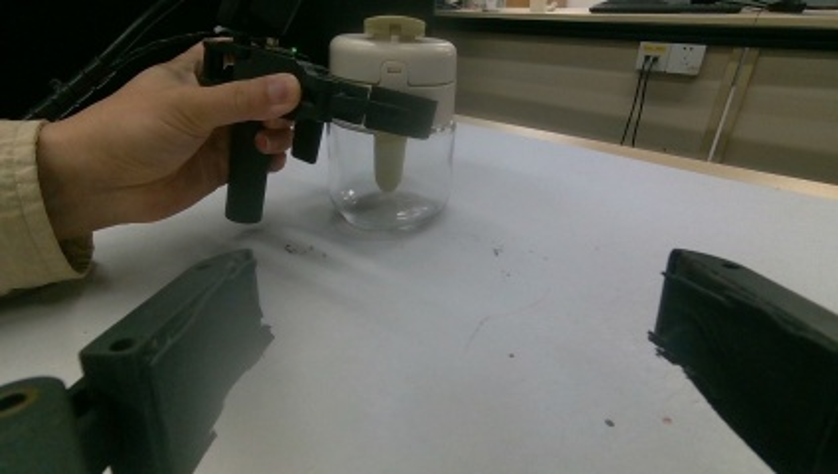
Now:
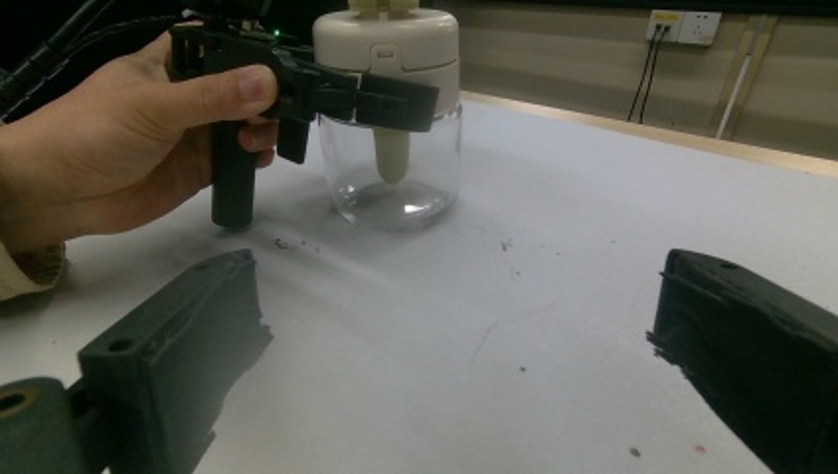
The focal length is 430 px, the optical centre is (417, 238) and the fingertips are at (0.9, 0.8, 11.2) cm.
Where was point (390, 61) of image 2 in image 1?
[398, 76]
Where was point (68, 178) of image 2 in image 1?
[113, 168]
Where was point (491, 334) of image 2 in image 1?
[483, 326]
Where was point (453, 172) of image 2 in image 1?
[445, 183]
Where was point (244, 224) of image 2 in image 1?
[254, 220]
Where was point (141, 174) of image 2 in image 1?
[174, 167]
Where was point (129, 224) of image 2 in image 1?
[161, 213]
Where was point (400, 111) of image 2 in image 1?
[403, 119]
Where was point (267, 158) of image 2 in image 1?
[279, 163]
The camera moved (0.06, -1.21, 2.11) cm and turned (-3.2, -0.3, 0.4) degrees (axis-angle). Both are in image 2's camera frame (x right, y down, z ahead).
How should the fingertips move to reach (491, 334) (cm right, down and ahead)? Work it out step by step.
Match in image 1: (483, 326)
Lens distortion: small
With the camera's turn undone = (483, 326) rotated by (3.2, 0.3, -0.4) degrees = (485, 301)
Shift in y = 301 - 334 = -33 px
Pixels from centre = 301 - 238 = 63 px
Depth = (focal length * move down - pixels from centre * move ahead) / shift = (430 * (-1.21) - 63 * 2.11) / (-33) = (-520.3 - 132.93) / (-33) = -653.23 / (-33) = 19.8 cm
Right of the camera = (x - centre x) * depth / focal length = (491 - 417) * 19.8 / 430 = 3.4 cm
Down from the camera = (y - centre y) * depth / focal length = (334 - 238) * 19.8 / 430 = 4.4 cm
From the fingertips = (right, down, depth) - fingertips = (3.4, 4.4, 19.8) - (0.9, 0.8, 11.2) = (2.5, 3.6, 8.6) cm
Between the fingers? no
